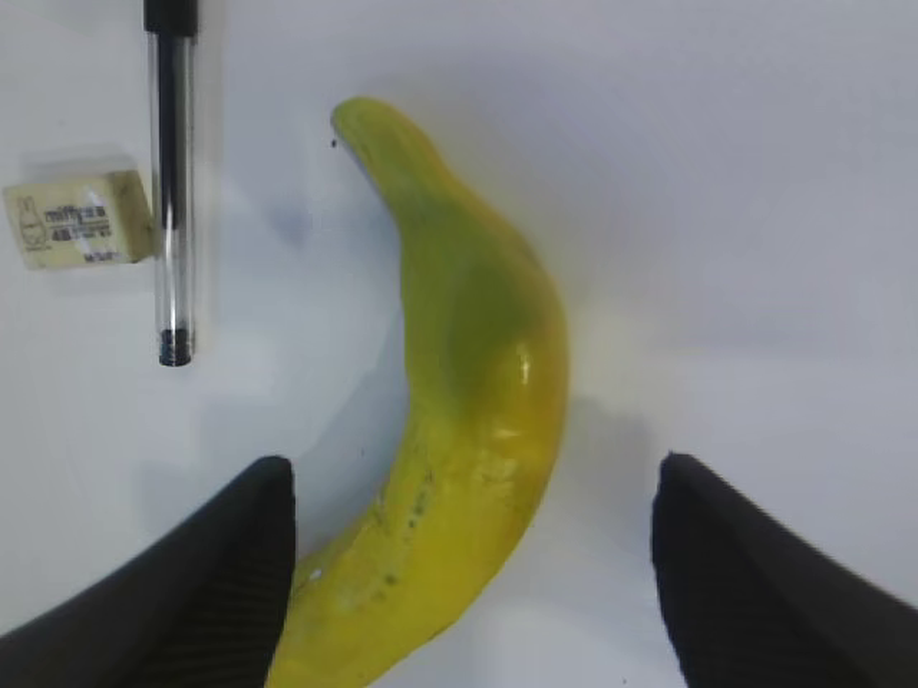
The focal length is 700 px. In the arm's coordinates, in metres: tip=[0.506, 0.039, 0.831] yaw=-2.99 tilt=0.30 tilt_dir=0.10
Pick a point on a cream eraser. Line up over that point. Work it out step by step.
Cream eraser: at (81, 220)
Where the gripper would land: (504, 449)
Error right in the image ≈ -0.111 m
Error up in the image ≈ 0.034 m
Image right, in the arm's axes = (cos(yaw), sin(yaw)) = (cos(-2.99), sin(-2.99)) = (-0.989, -0.151)
Image up, in the arm's axes = (-sin(yaw), cos(yaw)) = (0.151, -0.989)
Move = error right * image right + error up * image up = -0.111 * (-0.989, -0.151) + 0.034 * (0.151, -0.989) = (0.115, -0.017) m
New position = tip + move = (0.506, 0.039) + (0.115, -0.017) = (0.621, 0.022) m
Length of the move = sqrt(0.115^2 + (-0.017)^2) = 0.116 m
Already lined up (within 0.02 m)? 0.116 >= 0.02, so no
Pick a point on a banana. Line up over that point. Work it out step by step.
Banana: at (479, 359)
Where the gripper would land: (504, 449)
Error right in the image ≈ -0.005 m
Error up in the image ≈ 0.018 m
Image right, in the arm's axes = (cos(yaw), sin(yaw)) = (cos(-2.99), sin(-2.99)) = (-0.989, -0.151)
Image up, in the arm's axes = (-sin(yaw), cos(yaw)) = (0.151, -0.989)
Move = error right * image right + error up * image up = -0.005 * (-0.989, -0.151) + 0.018 * (0.151, -0.989) = (0.008, -0.017) m
New position = tip + move = (0.506, 0.039) + (0.008, -0.017) = (0.514, 0.022) m
Length of the move = sqrt(0.008^2 + (-0.017)^2) = 0.019 m
Already lined up (within 0.02 m)? 0.019 < 0.02, so yes
